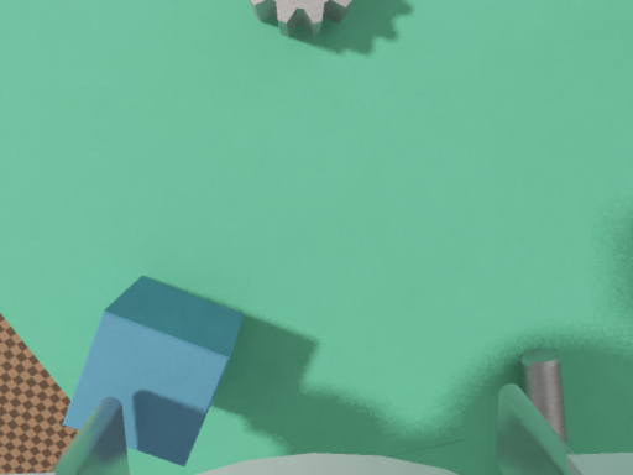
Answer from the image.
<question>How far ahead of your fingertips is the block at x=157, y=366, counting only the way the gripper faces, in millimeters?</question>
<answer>6 millimeters.</answer>
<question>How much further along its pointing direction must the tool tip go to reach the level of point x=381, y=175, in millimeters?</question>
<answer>39 millimeters.</answer>
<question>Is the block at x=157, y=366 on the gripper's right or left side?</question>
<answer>Left.</answer>
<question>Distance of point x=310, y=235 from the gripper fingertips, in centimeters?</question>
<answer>5.6 centimeters.</answer>
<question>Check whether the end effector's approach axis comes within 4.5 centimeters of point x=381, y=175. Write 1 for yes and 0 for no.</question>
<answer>0</answer>
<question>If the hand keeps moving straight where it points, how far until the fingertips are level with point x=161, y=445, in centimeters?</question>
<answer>0.6 centimeters.</answer>
